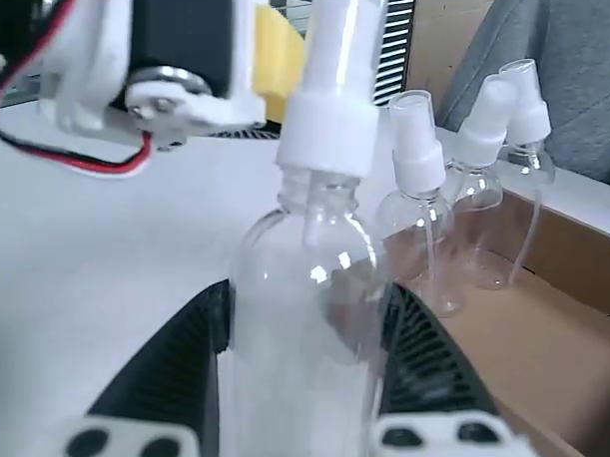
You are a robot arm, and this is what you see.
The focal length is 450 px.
Q1. how far between the point at (487, 307) and the capped bottle @ (308, 240)
A rough figure will do. Tell me briefly.
A1. Around 0.22 m, point to point.

Q2. closer one? the point at (589, 183) / the capped bottle @ (308, 240)
Tell me briefly.
A2. Should be the capped bottle @ (308, 240).

Q3. What's the z-distance of the point at (42, 234) from the camera? A rough figure will do. Tell me briefly.
A3. Depth: 0.36 m.

